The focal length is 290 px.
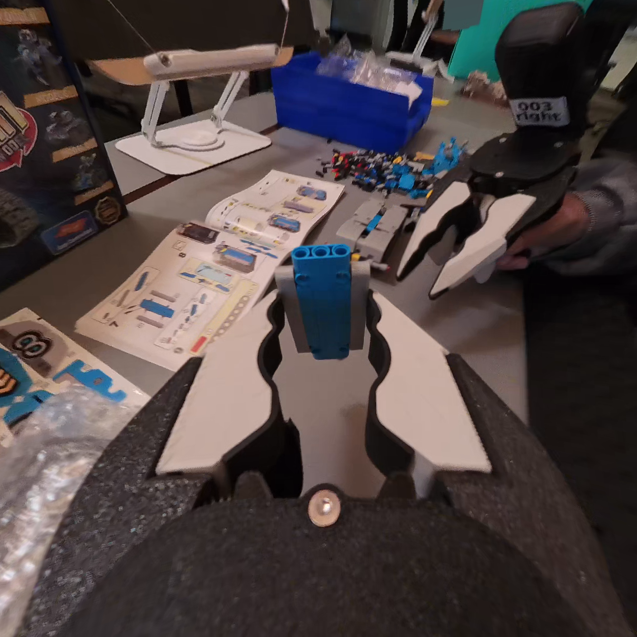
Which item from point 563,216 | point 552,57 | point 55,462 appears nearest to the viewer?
point 55,462

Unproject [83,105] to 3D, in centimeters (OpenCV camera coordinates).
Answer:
(-21.7, -19.6, 27.6)

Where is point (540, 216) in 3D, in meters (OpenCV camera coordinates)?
(0.158, -0.072, 0.201)

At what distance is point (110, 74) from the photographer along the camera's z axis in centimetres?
32.0

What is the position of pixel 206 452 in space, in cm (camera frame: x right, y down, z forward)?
(-2.5, 3.0, 6.5)

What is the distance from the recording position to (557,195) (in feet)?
0.659

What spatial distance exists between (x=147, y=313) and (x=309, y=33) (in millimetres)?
561

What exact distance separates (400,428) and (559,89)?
0.847 ft

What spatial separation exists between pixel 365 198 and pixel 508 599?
474 millimetres

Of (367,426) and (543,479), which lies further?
(367,426)

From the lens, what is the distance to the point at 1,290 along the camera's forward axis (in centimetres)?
27.4

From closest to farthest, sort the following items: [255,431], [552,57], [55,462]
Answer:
[255,431] → [55,462] → [552,57]

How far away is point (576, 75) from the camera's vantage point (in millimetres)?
184

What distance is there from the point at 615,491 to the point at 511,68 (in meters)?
0.288

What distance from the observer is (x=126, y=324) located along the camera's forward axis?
25.9 cm

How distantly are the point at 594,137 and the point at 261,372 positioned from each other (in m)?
2.032

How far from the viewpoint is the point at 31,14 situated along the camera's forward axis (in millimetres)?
223

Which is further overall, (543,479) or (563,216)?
(563,216)

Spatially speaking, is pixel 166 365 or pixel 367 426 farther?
pixel 166 365

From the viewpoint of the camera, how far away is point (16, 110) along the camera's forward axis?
0.236 m

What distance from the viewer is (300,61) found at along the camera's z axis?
619 mm

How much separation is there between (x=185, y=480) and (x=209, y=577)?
0.021m

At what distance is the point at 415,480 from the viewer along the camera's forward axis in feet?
0.210
